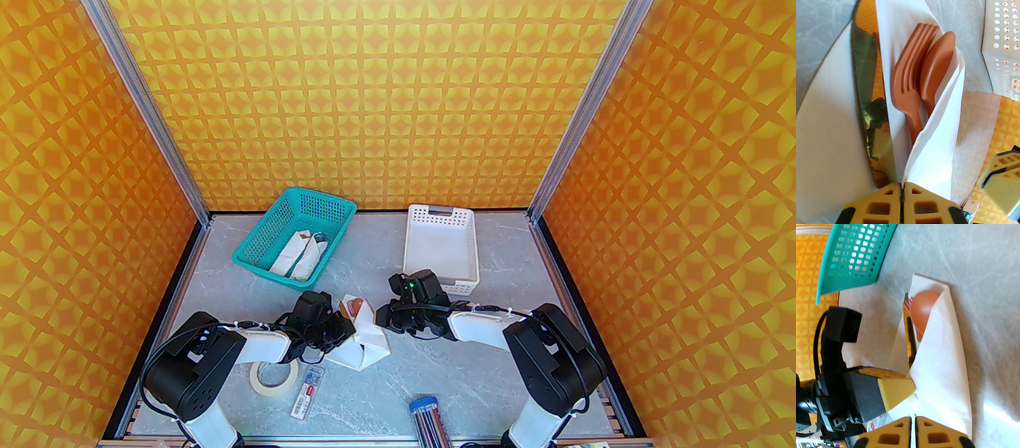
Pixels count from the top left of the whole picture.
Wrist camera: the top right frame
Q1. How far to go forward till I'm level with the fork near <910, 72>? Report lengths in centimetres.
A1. ~2.0 centimetres

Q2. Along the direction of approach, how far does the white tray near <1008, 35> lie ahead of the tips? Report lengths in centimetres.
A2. ~12.7 centimetres

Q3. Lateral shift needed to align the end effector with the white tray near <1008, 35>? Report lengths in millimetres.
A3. Right by 165 millimetres

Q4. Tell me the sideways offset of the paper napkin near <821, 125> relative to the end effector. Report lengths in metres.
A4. Left by 0.025 metres

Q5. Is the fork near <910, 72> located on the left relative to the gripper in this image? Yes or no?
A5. No

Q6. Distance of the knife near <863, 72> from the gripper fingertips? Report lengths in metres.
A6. ~0.065 metres

